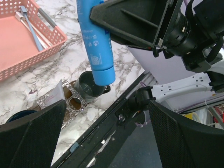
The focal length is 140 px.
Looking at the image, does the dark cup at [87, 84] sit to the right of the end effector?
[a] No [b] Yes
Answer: [a]
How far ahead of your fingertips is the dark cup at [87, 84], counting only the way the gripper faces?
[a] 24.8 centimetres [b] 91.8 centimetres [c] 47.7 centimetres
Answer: [a]
